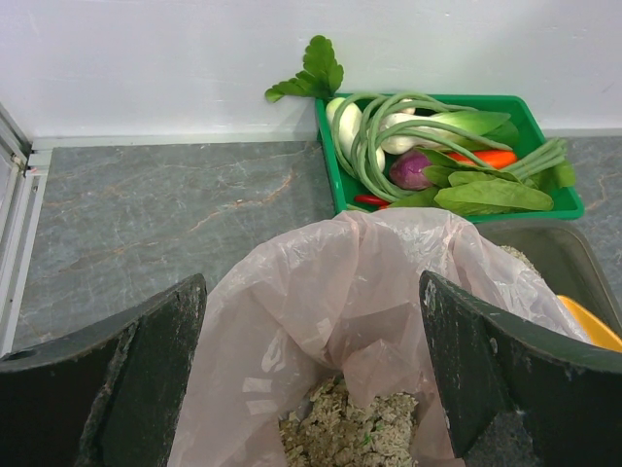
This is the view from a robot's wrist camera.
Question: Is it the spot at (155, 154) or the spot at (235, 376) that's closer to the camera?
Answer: The closer one is the spot at (235, 376).

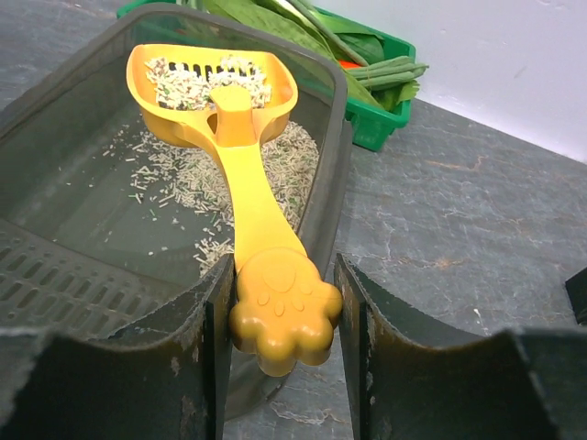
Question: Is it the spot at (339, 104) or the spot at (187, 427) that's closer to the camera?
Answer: The closer one is the spot at (187, 427).

